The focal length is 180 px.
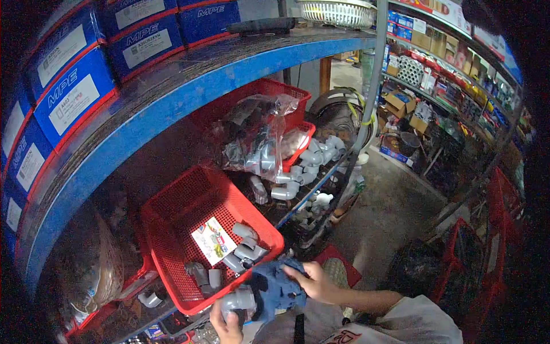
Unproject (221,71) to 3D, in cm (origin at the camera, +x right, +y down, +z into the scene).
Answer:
(-4.6, -9.9, 14.3)

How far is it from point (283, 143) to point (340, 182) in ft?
1.25

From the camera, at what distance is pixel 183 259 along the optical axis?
407 millimetres

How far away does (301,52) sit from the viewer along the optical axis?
19.3cm

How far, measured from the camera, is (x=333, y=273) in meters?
0.59

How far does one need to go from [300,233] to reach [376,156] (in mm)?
1543

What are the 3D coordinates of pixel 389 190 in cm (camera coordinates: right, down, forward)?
(126.0, 16.7, 153.4)

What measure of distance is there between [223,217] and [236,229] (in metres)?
0.06

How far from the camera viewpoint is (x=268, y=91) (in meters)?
0.53

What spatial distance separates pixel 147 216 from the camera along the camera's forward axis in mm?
430

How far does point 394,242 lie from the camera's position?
3.737ft

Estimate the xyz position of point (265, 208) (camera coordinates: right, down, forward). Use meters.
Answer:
(-0.013, 0.099, 0.501)

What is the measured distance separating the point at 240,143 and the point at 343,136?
1.535 ft

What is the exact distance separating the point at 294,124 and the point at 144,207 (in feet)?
1.84

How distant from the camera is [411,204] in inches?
53.97

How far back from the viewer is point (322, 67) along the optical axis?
8.044 ft

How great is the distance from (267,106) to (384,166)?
6.036 feet

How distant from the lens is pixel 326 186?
0.84 metres
